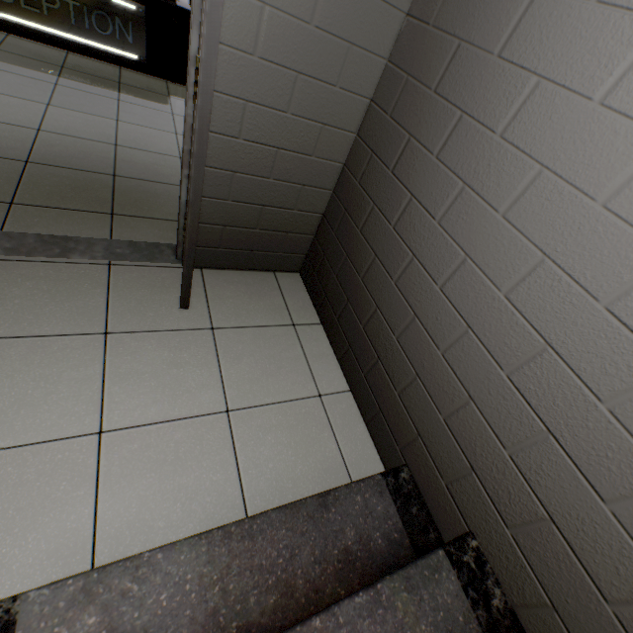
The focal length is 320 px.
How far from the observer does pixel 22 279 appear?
1.57 m

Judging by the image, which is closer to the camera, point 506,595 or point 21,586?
point 21,586

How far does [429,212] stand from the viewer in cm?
129

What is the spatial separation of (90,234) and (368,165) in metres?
1.69

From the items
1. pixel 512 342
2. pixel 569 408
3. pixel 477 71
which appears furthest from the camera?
pixel 477 71

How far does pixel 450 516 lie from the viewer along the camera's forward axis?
1246mm

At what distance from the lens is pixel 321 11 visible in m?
1.27

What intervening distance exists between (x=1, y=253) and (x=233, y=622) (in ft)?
6.43

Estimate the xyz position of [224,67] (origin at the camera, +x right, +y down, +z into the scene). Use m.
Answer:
(-0.38, -1.03, 1.31)

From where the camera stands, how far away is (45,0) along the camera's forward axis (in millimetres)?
3199

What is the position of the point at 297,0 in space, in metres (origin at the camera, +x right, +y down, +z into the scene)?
(-0.07, -1.22, 1.22)

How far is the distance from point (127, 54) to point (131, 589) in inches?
199

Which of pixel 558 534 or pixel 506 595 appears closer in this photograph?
pixel 558 534

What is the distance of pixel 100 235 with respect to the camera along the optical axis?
194 cm

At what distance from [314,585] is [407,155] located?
1676 millimetres

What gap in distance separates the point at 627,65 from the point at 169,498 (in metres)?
1.89

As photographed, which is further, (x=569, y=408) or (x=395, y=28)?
(x=395, y=28)

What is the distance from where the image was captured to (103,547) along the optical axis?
41.3 inches

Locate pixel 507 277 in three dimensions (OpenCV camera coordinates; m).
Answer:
(0.62, -0.13, 1.02)

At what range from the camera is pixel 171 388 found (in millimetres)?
1478

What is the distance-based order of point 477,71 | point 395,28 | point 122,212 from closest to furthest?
point 477,71 → point 395,28 → point 122,212

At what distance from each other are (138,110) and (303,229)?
101 inches

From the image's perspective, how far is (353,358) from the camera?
180 cm
